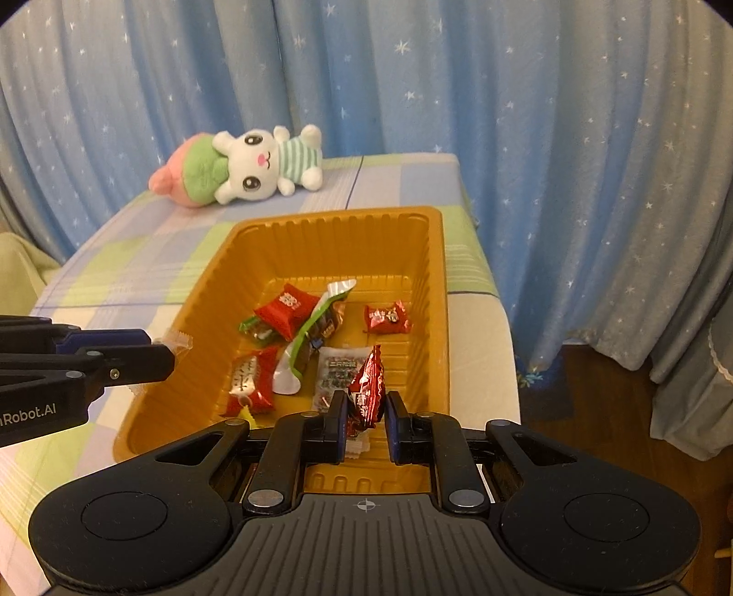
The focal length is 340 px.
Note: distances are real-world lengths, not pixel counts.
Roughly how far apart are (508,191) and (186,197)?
0.70 meters

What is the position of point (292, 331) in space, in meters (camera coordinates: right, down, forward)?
(-0.062, 0.012, 0.290)

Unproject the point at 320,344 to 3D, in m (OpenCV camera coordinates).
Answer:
(-0.036, 0.023, 0.276)

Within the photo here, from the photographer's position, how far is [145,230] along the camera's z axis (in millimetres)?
553

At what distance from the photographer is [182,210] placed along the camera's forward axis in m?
0.58

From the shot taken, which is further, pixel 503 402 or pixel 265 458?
pixel 503 402

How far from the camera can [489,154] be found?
2.249 feet

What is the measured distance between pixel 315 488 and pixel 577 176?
74.6 centimetres

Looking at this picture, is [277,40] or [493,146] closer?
[277,40]

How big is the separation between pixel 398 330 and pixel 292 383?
0.10 metres

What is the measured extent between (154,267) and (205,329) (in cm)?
26.5

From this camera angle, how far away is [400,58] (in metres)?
0.51

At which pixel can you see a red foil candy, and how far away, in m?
(367, 390), 0.128 m

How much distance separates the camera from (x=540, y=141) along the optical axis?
2.055 feet

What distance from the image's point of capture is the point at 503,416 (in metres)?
0.23

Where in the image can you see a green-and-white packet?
(316, 330)

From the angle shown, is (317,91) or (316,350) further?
(317,91)

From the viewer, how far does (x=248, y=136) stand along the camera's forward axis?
480mm

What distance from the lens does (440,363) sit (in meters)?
0.19
